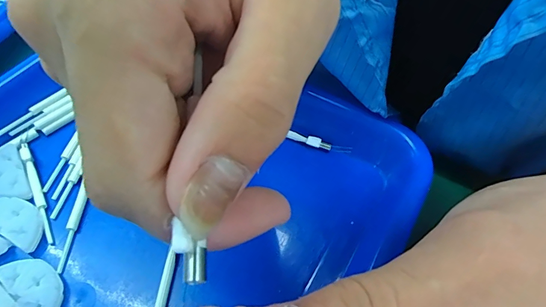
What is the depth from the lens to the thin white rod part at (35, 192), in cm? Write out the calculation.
Edge pixels: (22, 142), (53, 244)
Actual size parallel to the image plane ≈ 6.0 cm
Size in pixels = √((53 - 22)² + (244 - 142)²) = 107 px
Focal length ≈ 370 px
Distance = focal length · actual size / size in pixels = 370 · 6.0 / 107 = 20.7 cm
